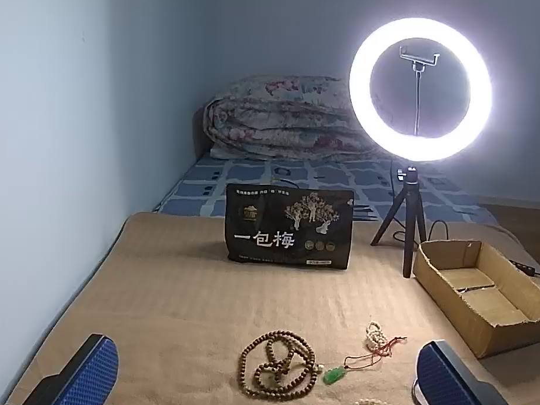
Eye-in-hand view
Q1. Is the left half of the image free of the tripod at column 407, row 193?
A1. yes

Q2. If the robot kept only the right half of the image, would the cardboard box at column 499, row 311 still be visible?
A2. yes

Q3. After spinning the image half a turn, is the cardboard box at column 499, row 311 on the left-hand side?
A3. yes

